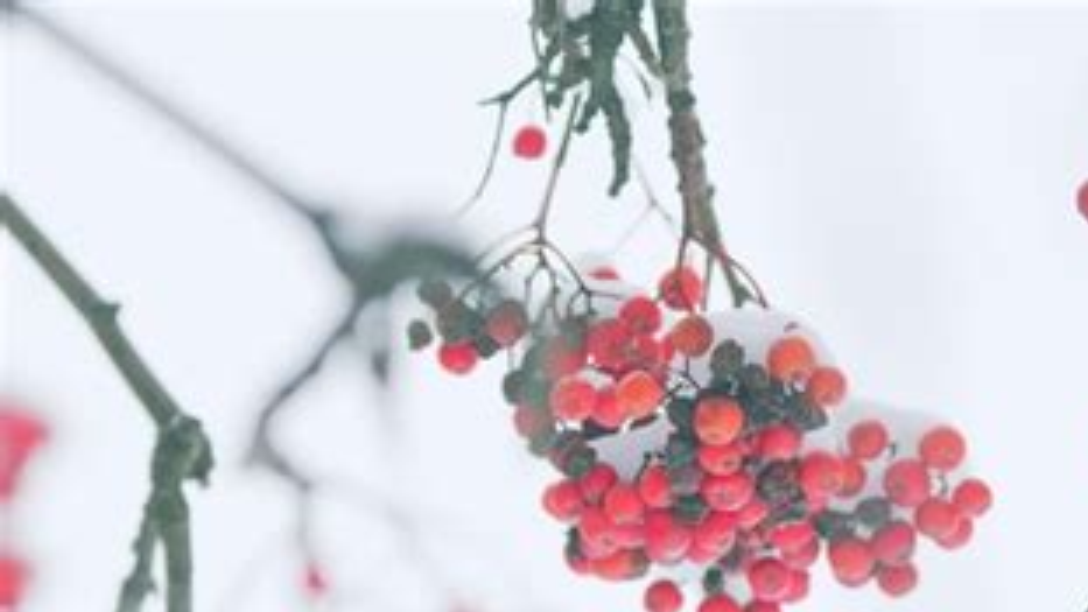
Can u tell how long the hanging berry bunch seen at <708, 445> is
12.0 cm
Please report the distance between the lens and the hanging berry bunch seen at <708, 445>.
73.2 cm
